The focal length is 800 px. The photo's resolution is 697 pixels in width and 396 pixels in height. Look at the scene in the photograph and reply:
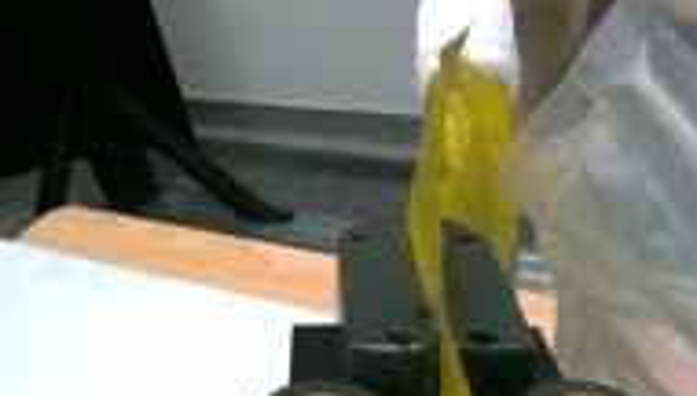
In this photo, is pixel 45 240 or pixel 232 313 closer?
pixel 232 313

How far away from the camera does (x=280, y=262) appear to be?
19.72 inches

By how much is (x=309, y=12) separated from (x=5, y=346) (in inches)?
45.32

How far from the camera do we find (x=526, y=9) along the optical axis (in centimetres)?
143.4

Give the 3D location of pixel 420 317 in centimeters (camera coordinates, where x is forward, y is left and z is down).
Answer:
(8.8, -0.8, 1.3)

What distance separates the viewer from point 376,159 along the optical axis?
5.366 ft

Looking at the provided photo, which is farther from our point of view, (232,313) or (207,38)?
(207,38)

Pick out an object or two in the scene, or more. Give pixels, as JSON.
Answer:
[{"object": "pouch", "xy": [456, 155]}]

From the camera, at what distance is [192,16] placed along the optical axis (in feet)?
5.382

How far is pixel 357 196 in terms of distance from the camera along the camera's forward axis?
62.25 inches

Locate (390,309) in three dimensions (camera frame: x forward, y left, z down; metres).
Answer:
(0.089, -0.005, 0.013)

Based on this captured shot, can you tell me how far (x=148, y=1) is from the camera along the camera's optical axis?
1.382m

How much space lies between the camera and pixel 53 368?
1.456 feet

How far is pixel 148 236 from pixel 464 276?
1.571 ft

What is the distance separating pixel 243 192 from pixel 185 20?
0.399m

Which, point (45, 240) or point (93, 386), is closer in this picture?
point (93, 386)

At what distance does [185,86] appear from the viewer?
5.812 ft

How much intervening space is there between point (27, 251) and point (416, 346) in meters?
0.511
